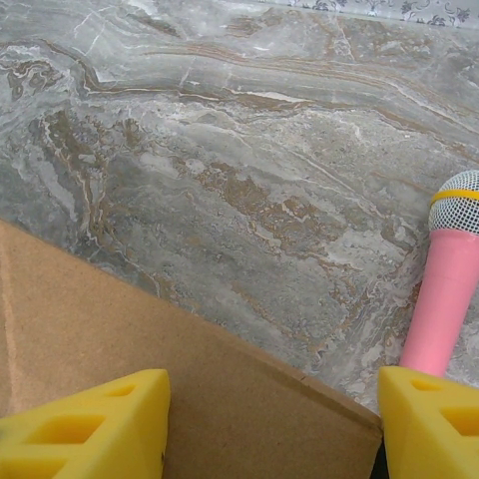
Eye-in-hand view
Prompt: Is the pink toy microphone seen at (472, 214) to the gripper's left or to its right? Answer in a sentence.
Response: Compared with the jaws, the pink toy microphone seen at (472, 214) is off to the right.

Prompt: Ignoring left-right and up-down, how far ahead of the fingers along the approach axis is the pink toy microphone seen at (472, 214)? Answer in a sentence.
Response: Measured along the approach axis, the fingertips are short of the pink toy microphone seen at (472, 214) by 15 cm.

